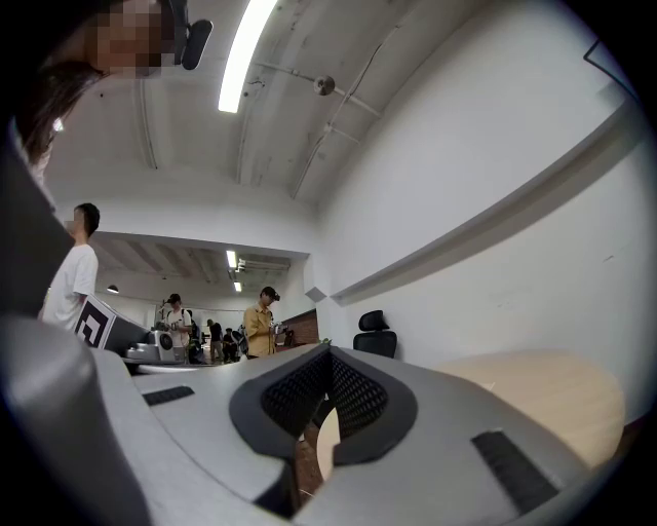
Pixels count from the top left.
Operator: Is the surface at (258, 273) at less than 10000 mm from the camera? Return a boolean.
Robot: True
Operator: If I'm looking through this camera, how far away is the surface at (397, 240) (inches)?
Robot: That's 42.8 in.
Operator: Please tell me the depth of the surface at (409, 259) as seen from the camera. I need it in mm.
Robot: Somewhere near 1069 mm.
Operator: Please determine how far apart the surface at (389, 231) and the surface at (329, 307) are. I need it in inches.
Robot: About 48.5 in, straight-line.
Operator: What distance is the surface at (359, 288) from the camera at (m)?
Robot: That's 1.686 m.
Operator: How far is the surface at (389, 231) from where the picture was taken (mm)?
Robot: Somewhere near 1167 mm.
